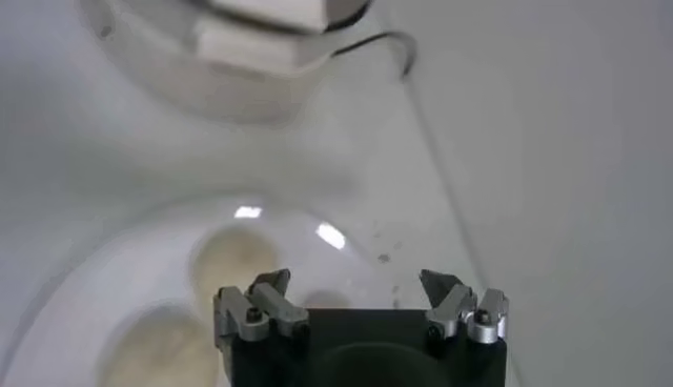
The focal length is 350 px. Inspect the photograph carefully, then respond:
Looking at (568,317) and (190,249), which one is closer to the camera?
(190,249)

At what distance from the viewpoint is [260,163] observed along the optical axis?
1.221ft

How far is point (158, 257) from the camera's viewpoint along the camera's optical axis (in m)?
0.30

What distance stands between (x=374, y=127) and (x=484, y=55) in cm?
21.5

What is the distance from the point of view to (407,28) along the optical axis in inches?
22.14

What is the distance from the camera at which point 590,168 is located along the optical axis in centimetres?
37.9

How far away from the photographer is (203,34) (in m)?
0.33

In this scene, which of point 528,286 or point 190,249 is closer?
point 190,249

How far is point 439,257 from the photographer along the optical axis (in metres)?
0.42

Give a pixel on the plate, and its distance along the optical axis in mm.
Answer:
[96, 294], 270 mm

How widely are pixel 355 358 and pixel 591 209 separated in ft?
1.21

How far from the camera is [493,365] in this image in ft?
0.44

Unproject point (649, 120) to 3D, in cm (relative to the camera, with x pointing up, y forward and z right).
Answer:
(7.2, 33.1, 30.0)

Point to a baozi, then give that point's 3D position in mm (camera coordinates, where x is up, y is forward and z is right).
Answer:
(233,263), at (-64, 324, -100)

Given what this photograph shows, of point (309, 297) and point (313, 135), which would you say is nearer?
point (309, 297)

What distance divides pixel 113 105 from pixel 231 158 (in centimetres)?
12.3

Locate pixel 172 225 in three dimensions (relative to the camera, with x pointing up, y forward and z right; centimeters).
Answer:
(-2.8, 31.0, -15.1)

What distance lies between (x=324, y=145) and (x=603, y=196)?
312 millimetres

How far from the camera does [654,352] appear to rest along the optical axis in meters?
0.33
